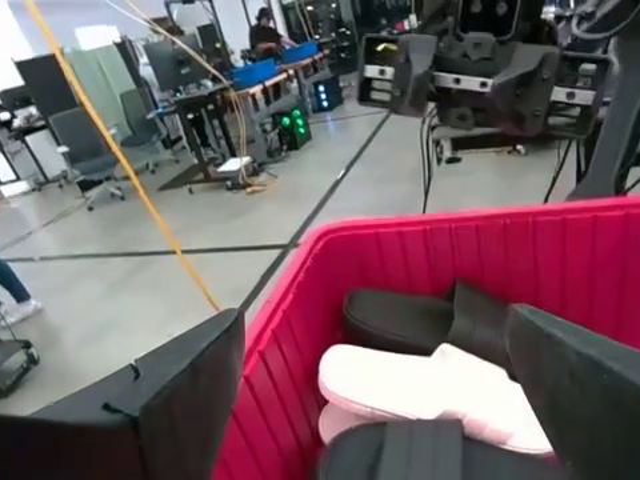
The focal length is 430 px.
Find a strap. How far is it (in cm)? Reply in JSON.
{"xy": [424, 442], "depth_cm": 36.8}
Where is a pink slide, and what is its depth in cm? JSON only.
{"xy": [386, 386], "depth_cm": 44.4}
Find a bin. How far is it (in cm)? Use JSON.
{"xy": [628, 264], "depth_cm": 49.8}
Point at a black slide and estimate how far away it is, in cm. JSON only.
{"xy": [403, 324], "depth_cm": 52.5}
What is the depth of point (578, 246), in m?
0.505
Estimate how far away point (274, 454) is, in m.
0.413
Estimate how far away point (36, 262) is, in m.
3.865
